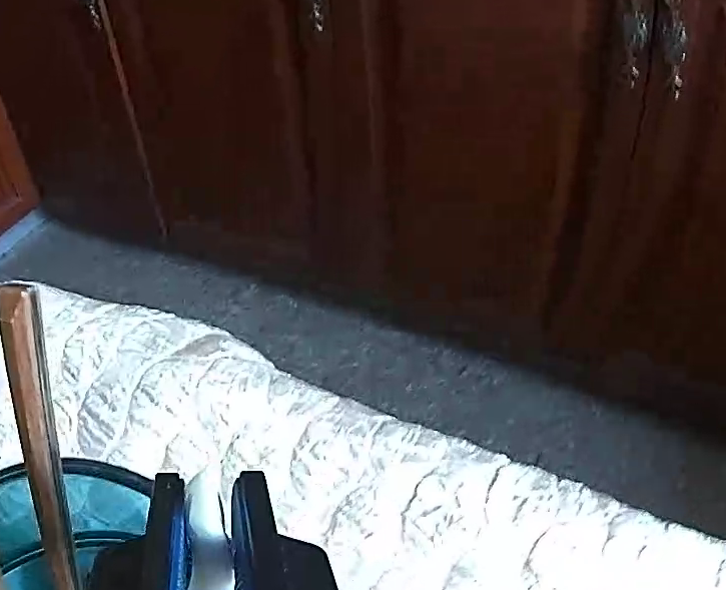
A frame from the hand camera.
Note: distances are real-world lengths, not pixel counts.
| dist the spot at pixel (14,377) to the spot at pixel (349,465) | 15.7cm. |
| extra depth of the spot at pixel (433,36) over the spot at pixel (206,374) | 43.6cm. |
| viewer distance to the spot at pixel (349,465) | 25.3cm. |
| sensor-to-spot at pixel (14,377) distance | 12.7cm. |
